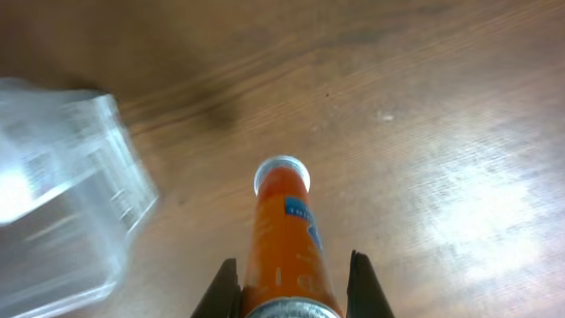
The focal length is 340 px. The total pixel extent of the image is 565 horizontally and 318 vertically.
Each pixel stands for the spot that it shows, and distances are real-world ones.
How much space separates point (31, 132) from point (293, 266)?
0.16m

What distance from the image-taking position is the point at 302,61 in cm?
25.5

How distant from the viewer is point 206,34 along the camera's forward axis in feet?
0.82

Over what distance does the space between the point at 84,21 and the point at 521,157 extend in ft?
1.19

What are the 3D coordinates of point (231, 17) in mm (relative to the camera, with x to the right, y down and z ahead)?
(-38, -105, 245)

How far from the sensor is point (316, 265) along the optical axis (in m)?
0.09

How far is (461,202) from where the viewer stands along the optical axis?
28.9 cm

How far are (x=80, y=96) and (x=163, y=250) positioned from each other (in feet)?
0.49

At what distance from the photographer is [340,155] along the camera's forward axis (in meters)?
0.28

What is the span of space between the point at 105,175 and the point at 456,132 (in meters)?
0.26

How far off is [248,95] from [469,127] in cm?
17.8

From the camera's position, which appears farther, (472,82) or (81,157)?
(472,82)

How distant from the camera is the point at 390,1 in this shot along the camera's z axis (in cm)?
24.3

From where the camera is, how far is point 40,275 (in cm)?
31.0

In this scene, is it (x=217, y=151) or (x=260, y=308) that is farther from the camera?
(x=217, y=151)

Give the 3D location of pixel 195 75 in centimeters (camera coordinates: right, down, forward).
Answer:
(-6.8, -6.5, 25.8)

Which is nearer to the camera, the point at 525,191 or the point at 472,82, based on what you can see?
the point at 472,82

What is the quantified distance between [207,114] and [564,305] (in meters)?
0.37

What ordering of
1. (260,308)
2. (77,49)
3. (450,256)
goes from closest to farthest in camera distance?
(260,308) < (77,49) < (450,256)

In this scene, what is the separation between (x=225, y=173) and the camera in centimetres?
28.1

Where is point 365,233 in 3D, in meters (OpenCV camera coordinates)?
(0.073, 0.066, 0.298)

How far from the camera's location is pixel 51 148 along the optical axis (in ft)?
0.57

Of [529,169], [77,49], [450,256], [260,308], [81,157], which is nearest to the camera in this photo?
[260,308]
